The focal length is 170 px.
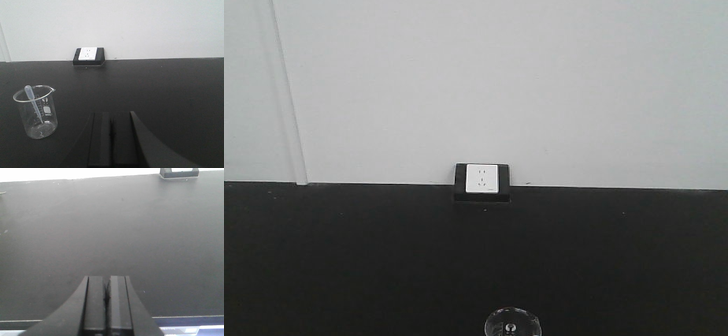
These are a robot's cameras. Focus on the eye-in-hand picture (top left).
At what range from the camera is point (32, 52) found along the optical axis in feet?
3.16

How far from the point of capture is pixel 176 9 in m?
0.77

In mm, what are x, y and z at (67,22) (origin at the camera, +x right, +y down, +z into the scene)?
(-223, -280, 866)

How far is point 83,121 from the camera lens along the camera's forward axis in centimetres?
40.7

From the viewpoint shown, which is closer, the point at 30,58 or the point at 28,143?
the point at 28,143

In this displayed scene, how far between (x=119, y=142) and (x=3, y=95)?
615 millimetres

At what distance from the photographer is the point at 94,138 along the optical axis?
0.09m

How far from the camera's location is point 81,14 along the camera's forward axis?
84.0 centimetres

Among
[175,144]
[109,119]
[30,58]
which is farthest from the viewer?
[30,58]

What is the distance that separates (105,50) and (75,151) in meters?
0.84

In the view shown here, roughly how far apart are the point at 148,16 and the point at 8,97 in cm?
65.4

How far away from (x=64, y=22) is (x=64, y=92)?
17.94 inches

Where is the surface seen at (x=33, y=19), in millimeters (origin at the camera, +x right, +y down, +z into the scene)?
(-404, -301, 888)

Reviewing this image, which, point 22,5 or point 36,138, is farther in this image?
point 22,5

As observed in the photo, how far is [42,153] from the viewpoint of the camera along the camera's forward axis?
323 millimetres

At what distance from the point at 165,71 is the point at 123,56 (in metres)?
0.28

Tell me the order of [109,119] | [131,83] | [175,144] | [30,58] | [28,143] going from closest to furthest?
[109,119] < [175,144] < [28,143] < [131,83] < [30,58]

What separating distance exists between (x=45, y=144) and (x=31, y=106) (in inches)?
3.22

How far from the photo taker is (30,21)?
89.5cm

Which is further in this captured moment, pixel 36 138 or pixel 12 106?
pixel 12 106

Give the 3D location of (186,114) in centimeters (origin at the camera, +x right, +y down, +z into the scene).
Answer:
(17.4, 8.6, 41.0)

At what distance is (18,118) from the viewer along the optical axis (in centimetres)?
44.1

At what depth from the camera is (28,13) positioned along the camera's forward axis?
2.889ft
